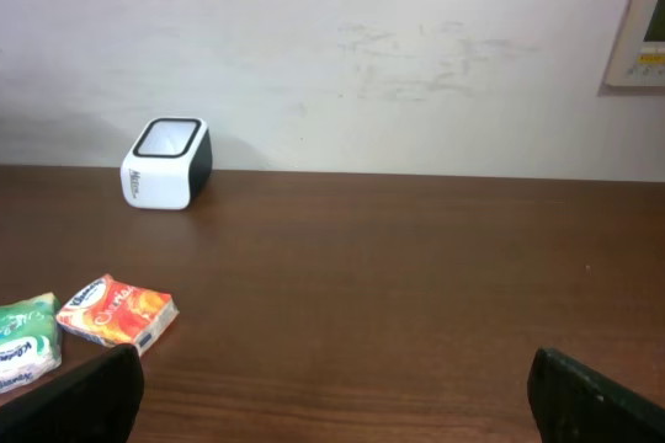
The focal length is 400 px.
Input: What is the remaining forward travel for the fingers to reach the green packet seen at (12, 355)? Answer in metres.
Output: About 0.139 m.
Input: Where's the orange packet seen at (117, 313) relative to the claw, left or right?
Output: I'd say left.
Input: You're trying to reach the green packet seen at (12, 355). Move left or right?
Output: left
Input: How far away along the pointing direction is the orange packet seen at (117, 313) from the gripper fingertips? Answer in metres.
Output: About 0.179 m.
